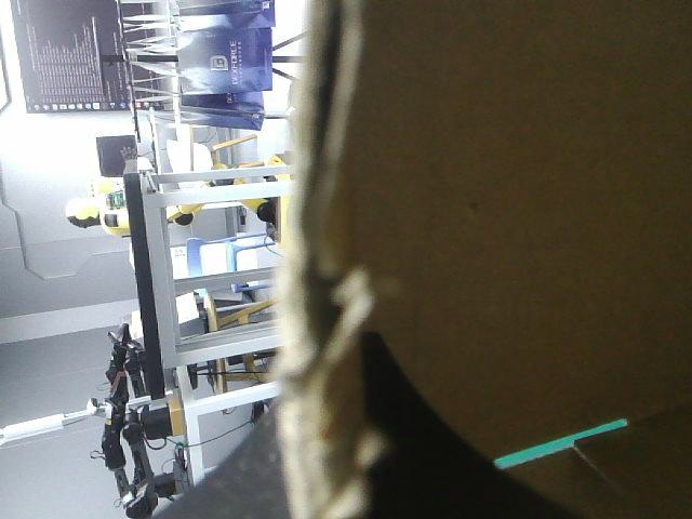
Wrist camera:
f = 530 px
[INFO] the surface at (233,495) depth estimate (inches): 2.5
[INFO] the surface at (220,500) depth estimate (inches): 2.5
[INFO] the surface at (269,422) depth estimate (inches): 3.2
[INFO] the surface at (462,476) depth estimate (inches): 2.6
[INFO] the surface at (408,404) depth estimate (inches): 3.4
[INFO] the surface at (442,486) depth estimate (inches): 2.5
